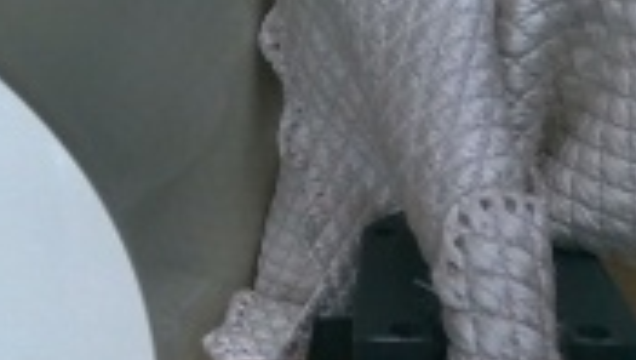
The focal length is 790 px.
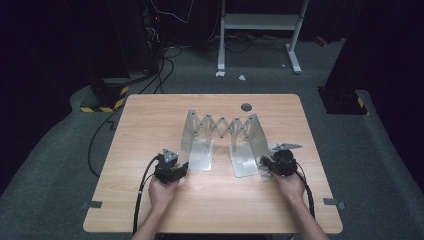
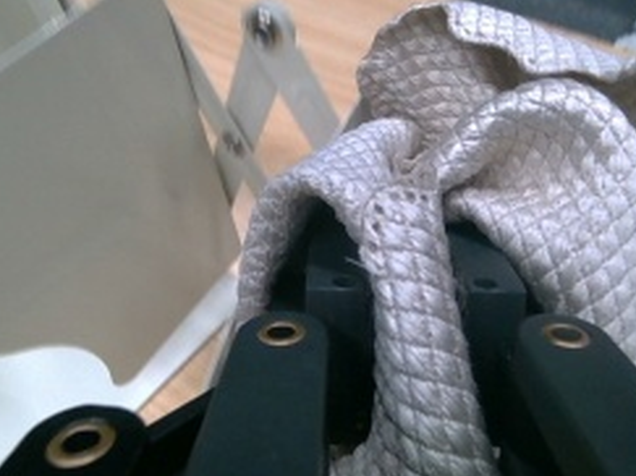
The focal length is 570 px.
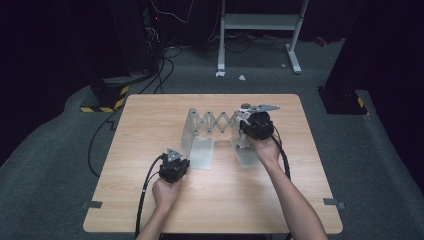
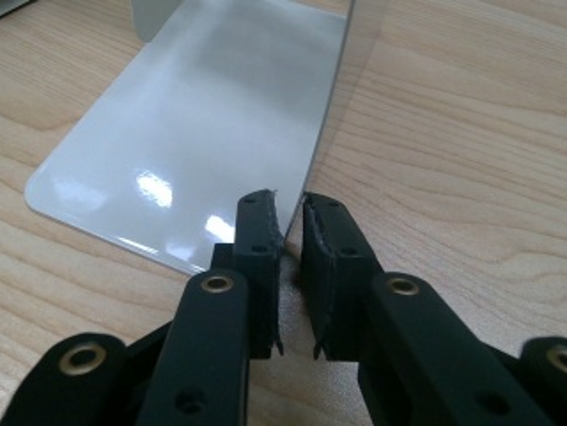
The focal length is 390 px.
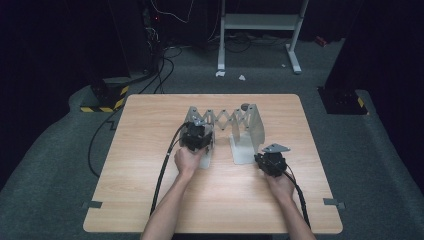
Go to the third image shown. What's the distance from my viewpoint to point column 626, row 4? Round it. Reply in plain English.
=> Point column 626, row 4 sits about 134 centimeters away.
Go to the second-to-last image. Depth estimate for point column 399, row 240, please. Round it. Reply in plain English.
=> The depth is 12 centimeters.
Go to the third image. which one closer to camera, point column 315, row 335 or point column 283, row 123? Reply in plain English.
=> Point column 315, row 335 is closest.
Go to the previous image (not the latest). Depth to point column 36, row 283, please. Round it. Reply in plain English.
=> Looks like 10 centimeters.
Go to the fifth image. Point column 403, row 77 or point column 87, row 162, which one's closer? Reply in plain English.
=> Point column 87, row 162, by the look of it.
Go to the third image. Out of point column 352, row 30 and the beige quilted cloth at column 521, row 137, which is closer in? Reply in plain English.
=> That would be the beige quilted cloth at column 521, row 137.
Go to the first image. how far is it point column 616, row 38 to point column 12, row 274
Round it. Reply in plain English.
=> Somewhere around 10 centimeters.
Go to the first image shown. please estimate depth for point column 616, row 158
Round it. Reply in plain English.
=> Approximately 8 centimeters.
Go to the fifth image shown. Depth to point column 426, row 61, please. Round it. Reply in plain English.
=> Somewhere near 16 centimeters.
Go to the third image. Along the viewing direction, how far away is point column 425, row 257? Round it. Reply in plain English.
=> Somewhere near 8 centimeters.
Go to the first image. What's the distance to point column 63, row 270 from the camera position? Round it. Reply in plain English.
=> Around 13 centimeters.
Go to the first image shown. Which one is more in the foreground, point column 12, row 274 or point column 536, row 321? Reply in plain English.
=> Looks like point column 536, row 321.
